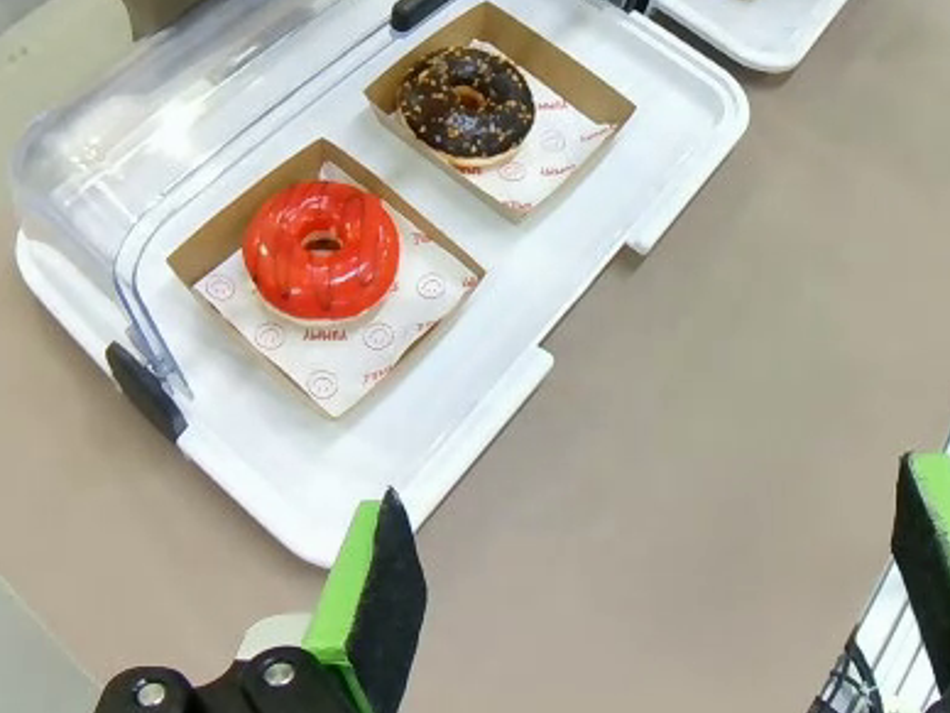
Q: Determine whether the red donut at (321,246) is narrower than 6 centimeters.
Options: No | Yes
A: No
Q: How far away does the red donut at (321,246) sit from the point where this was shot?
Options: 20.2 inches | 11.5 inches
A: 20.2 inches
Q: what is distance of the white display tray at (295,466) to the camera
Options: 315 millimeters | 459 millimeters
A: 459 millimeters
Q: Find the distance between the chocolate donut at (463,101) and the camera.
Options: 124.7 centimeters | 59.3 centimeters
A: 59.3 centimeters
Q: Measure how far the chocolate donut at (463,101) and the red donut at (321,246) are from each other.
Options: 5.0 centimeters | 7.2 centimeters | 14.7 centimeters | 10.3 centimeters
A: 14.7 centimeters
